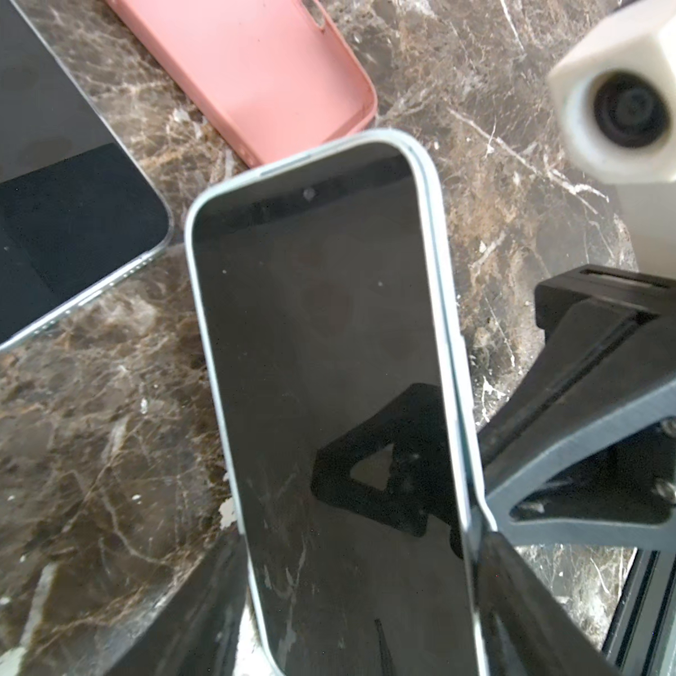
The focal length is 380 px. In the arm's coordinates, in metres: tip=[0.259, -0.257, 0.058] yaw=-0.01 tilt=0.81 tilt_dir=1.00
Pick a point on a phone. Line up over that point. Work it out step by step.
Phone: pixel (317, 238)
Where the gripper would land: (344, 550)
Offset right in the image: about -0.016 m
Offset up in the image: about 0.071 m
Image right, in the arm's axes = (cos(yaw), sin(yaw)) = (cos(-0.01), sin(-0.01)) = (1.000, -0.010)
Image up, in the arm's axes = (-sin(yaw), cos(yaw)) = (0.010, 1.000)
Move = offset right * image right + offset up * image up = -0.016 * (1.000, -0.010) + 0.071 * (0.010, 1.000) = (-0.015, 0.071) m
New position = tip + move = (0.259, -0.257) + (-0.015, 0.071) = (0.244, -0.186) m
Distance to move = sqrt((-0.015)^2 + 0.071^2) = 0.073 m
Lined up already (within 0.02 m)? 0.073 >= 0.02, so no
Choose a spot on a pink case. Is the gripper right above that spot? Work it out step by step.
Pink case: pixel (272, 76)
Where the gripper would land: (344, 550)
Offset right in the image: about -0.014 m
Offset up in the image: about 0.162 m
Image right, in the arm's axes = (cos(yaw), sin(yaw)) = (cos(-0.01), sin(-0.01)) = (1.000, -0.010)
Image up, in the arm's axes = (-sin(yaw), cos(yaw)) = (0.010, 1.000)
Move = offset right * image right + offset up * image up = -0.014 * (1.000, -0.010) + 0.162 * (0.010, 1.000) = (-0.012, 0.162) m
New position = tip + move = (0.259, -0.257) + (-0.012, 0.162) = (0.247, -0.095) m
Distance to move = sqrt((-0.012)^2 + 0.162^2) = 0.162 m
Lined up (within 0.02 m)? 0.162 >= 0.02, so no
